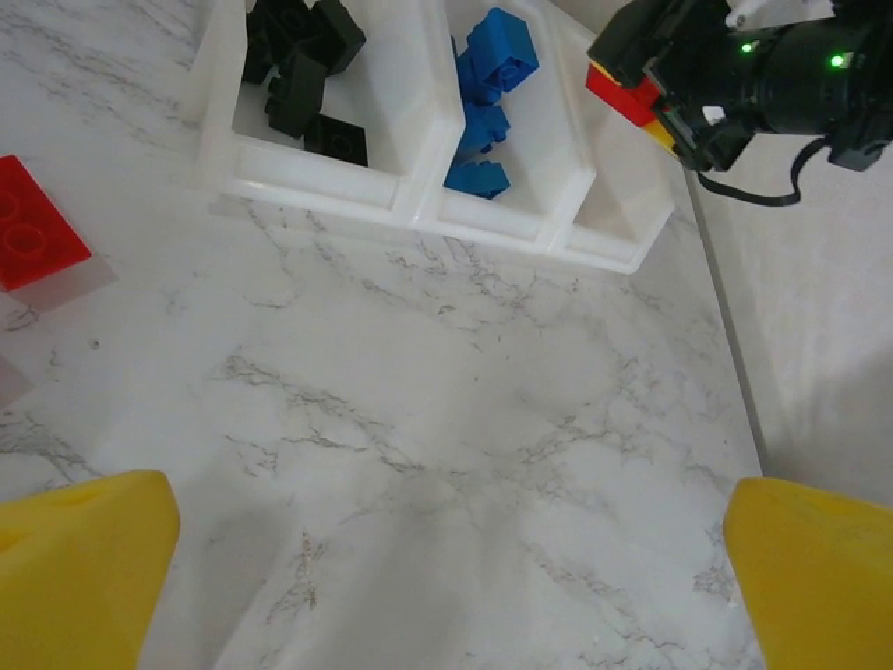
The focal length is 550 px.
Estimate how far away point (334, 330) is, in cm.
30.6
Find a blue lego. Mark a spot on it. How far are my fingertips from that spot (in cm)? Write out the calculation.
Where the fingertips would meet: at (450, 503), depth ≈ 9.5 cm
Blue lego: at (500, 45), depth ≈ 36.7 cm
Ahead = object depth - fingertip depth = 36.7 - 9.5 = 27.2 cm
Right of the fingertips ≈ 3.7 cm
Down from the fingertips ≈ -22.4 cm
Distance = √(ahead² + right² + down²) = √(27.2² + 3.7² + (-22.4)²) = 35.4 cm
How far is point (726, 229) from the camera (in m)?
0.69
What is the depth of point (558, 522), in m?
0.37
